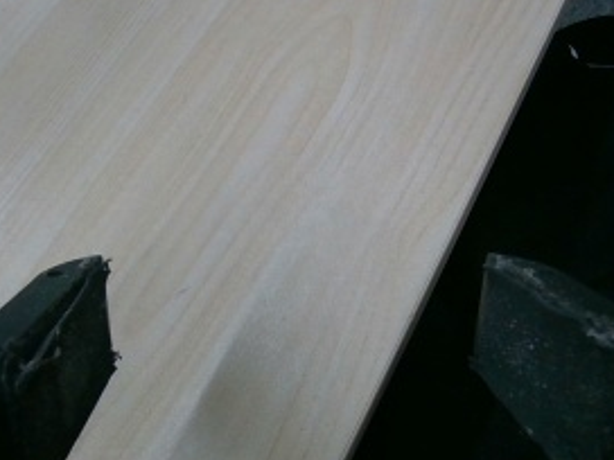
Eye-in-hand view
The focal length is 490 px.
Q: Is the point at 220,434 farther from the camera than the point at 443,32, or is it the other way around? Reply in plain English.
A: Of the pair the point at 220,434 and the point at 443,32, the one farther out is the point at 443,32.
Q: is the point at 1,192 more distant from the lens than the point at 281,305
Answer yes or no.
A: yes
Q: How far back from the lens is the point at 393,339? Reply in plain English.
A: In this image, the depth of the point at 393,339 is roughly 121 mm.
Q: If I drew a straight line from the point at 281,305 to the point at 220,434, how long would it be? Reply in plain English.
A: The distance of the point at 281,305 from the point at 220,434 is about 35 mm.
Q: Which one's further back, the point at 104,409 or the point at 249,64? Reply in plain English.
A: Of the point at 104,409 and the point at 249,64, the camera is farther from the point at 249,64.
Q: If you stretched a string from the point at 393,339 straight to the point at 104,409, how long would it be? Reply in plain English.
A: Measured in 3D, the distance from the point at 393,339 to the point at 104,409 is 77 mm.
